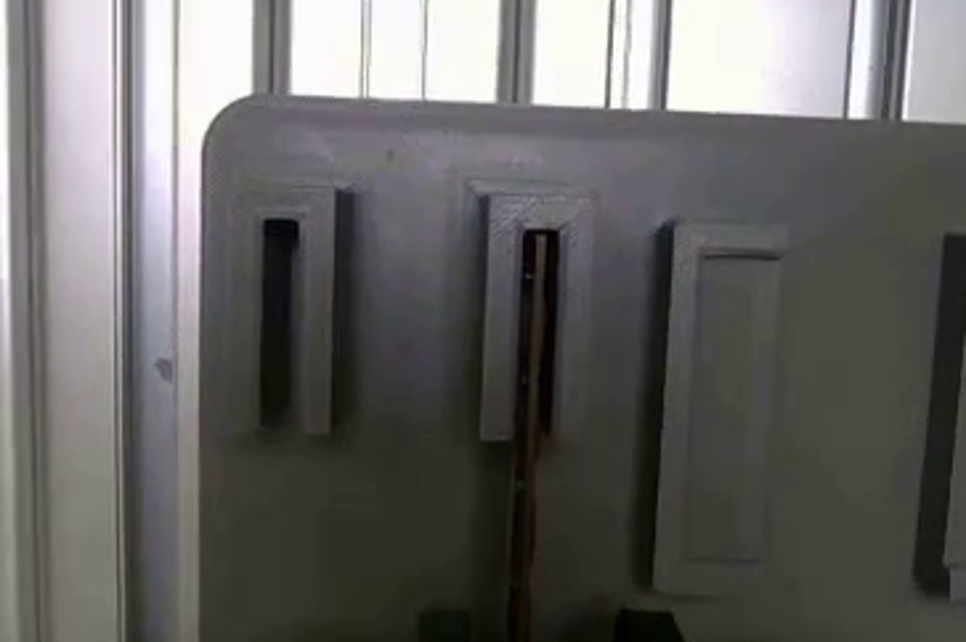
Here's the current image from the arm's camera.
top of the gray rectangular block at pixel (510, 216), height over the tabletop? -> 0.025 m
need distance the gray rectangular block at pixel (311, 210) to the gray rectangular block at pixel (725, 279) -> 0.063 m
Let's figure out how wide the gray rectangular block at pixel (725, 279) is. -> 0.017 m
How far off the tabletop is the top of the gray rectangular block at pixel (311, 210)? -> 0.030 m
